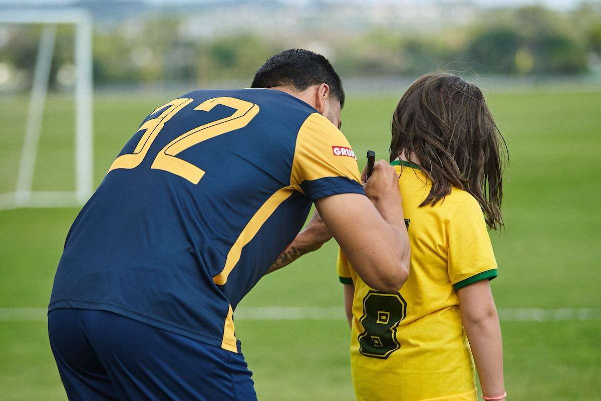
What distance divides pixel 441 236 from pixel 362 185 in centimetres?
33

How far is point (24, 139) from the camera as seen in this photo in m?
28.3

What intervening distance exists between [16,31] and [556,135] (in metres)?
29.2

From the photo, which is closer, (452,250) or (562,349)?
(452,250)

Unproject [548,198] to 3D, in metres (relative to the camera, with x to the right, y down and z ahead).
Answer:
(5.31, -0.04, 28.31)

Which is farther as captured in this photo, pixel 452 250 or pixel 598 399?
pixel 598 399

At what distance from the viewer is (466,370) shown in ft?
14.4

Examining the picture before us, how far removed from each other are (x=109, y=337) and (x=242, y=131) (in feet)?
2.59

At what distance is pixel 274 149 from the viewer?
162 inches

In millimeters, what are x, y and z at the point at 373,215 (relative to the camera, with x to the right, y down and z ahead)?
(226, 47, 4102)

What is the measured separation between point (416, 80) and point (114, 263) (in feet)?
4.73

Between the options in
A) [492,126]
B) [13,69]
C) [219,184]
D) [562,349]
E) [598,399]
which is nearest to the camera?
[219,184]

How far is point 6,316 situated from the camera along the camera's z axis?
13203 millimetres

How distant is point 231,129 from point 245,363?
73 centimetres

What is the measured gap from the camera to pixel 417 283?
4.38 meters

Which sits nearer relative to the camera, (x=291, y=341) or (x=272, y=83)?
(x=272, y=83)

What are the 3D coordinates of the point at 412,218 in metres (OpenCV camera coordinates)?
(0.37, 0.06, 4.41)

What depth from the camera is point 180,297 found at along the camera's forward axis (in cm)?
380

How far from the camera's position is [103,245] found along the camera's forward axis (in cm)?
394

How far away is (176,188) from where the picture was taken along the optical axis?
3.92 m

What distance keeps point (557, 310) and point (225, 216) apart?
9.38 meters

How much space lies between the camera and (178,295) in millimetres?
3801

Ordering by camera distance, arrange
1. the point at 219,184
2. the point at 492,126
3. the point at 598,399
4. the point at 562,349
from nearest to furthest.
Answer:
the point at 219,184 < the point at 492,126 < the point at 598,399 < the point at 562,349
